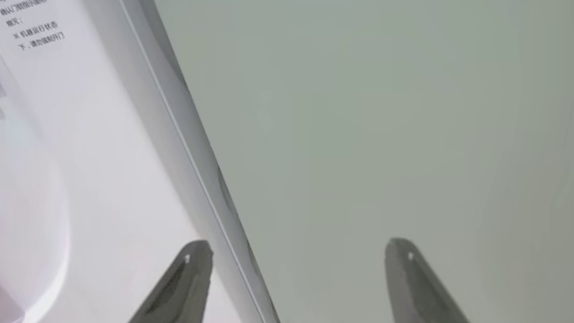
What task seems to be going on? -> Unclear; possibly approaching a white machine
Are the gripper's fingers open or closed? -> The gripper's fingers are open.
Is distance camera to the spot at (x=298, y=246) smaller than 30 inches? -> yes
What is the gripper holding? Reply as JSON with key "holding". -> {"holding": null}
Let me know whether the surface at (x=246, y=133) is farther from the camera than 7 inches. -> yes
